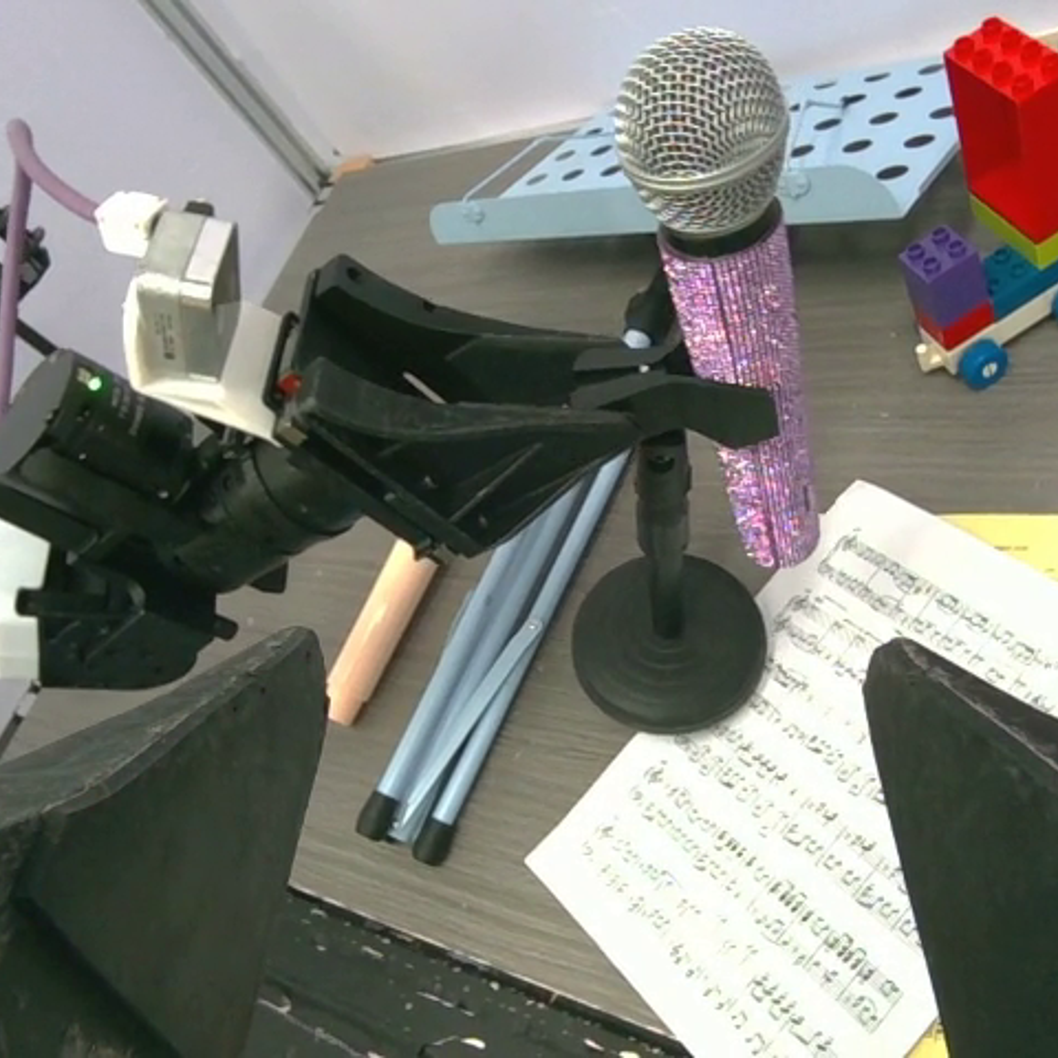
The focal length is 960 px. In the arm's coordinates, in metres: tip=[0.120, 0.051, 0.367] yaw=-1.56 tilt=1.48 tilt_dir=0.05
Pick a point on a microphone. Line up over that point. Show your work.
Microphone: at (697, 115)
Going straight down, the gripper lands at: (953, 991)
Offset right in the image ~ 0.018 m (measured in the arm's xy plane; from this camera angle, the point appears left of the landing spot)
Offset up in the image ~ 0.173 m
Image right, in the arm's axes = (cos(yaw), sin(yaw)) = (cos(-1.56), sin(-1.56)) = (0.011, -1.000)
Image up, in the arm's axes = (-sin(yaw), cos(yaw)) = (1.000, 0.011)
Move = offset right * image right + offset up * image up = 0.018 * (0.011, -1.000) + 0.173 * (1.000, 0.011) = (0.173, -0.016) m
New position = tip + move = (0.120, 0.051) + (0.173, -0.016) = (0.293, 0.035) m
Distance to move = sqrt(0.173**2 + (-0.016)**2) = 0.174 m
Already lined up (within 0.02 m)? 0.174 >= 0.02, so no
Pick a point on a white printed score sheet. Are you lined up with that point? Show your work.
White printed score sheet: at (717, 860)
Going straight down, the gripper lands at: (953, 991)
Offset right in the image ~ -0.105 m
Offset up in the image ~ 0.070 m
Image right, in the arm's axes = (cos(yaw), sin(yaw)) = (cos(-1.56), sin(-1.56)) = (0.011, -1.000)
Image up, in the arm's axes = (-sin(yaw), cos(yaw)) = (1.000, 0.011)
Move = offset right * image right + offset up * image up = -0.105 * (0.011, -1.000) + 0.070 * (1.000, 0.011) = (0.069, 0.106) m
New position = tip + move = (0.120, 0.051) + (0.069, 0.106) = (0.189, 0.157) m
Distance to move = sqrt(0.069**2 + 0.106**2) = 0.126 m
Lined up (within 0.02 m)? 0.126 >= 0.02, so no
